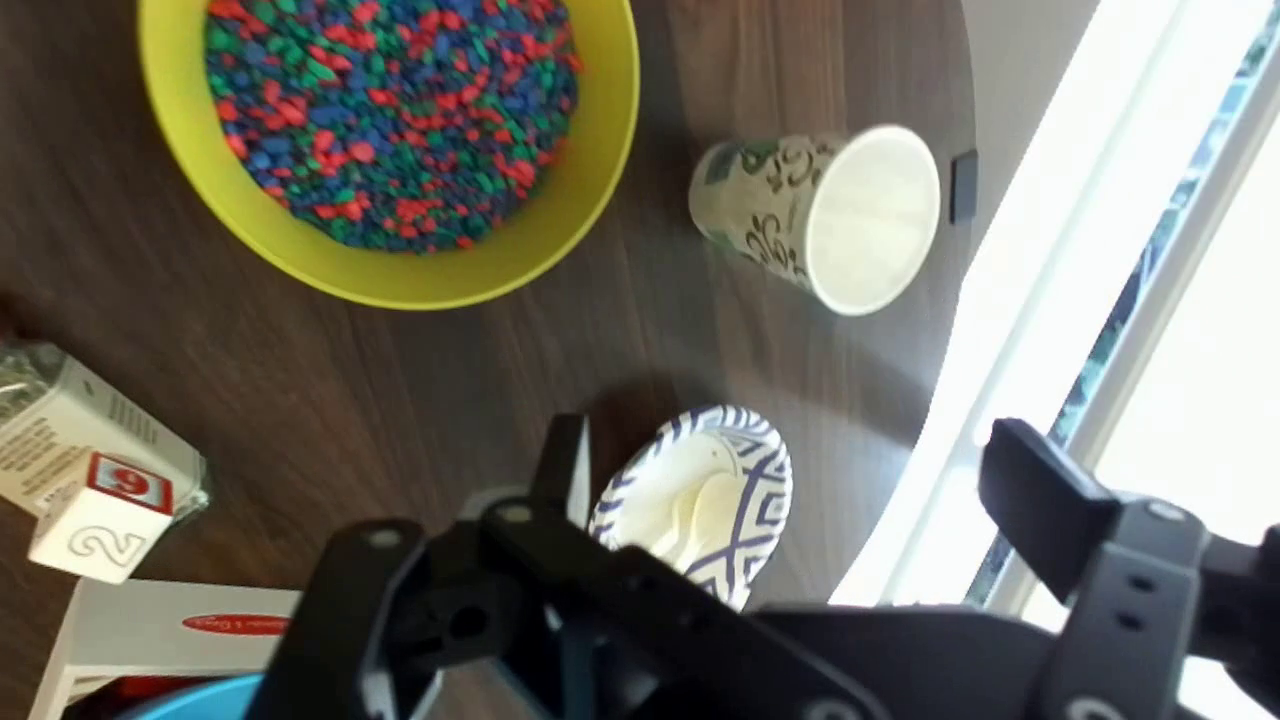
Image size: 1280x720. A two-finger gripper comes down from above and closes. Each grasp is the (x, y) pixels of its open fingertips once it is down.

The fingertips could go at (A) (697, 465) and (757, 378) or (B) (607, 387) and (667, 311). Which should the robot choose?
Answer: A

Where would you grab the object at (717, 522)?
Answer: [[704, 457], [753, 388]]

